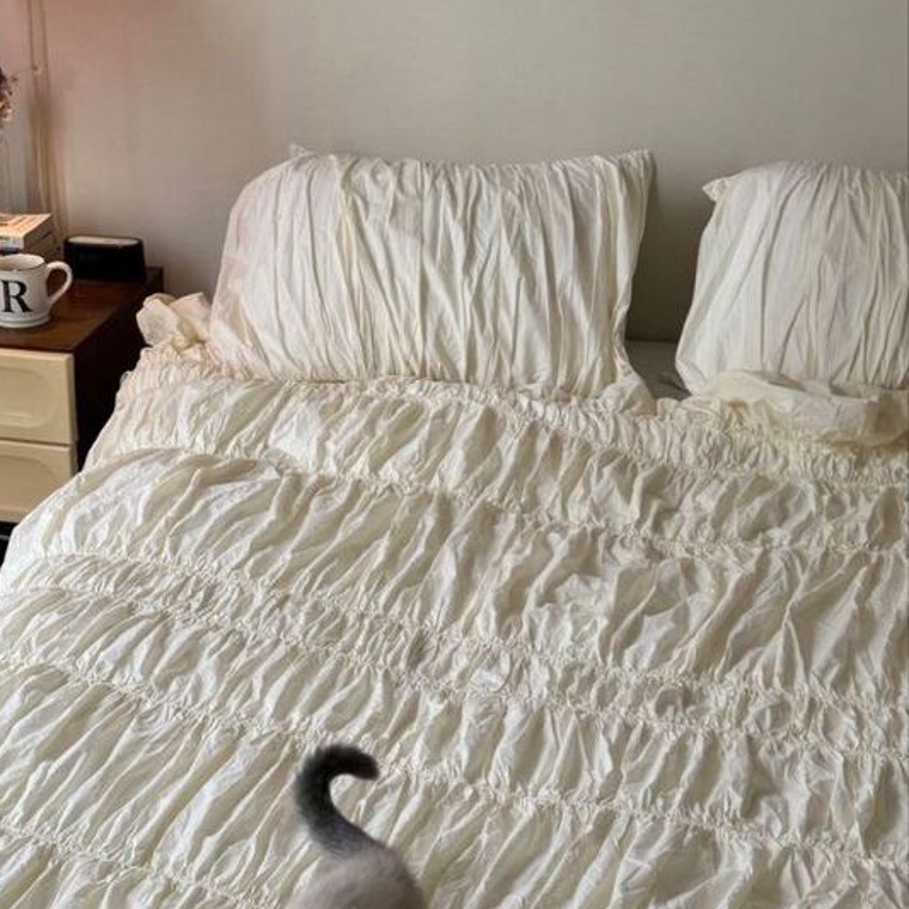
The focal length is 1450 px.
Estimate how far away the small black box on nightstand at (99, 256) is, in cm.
258.8
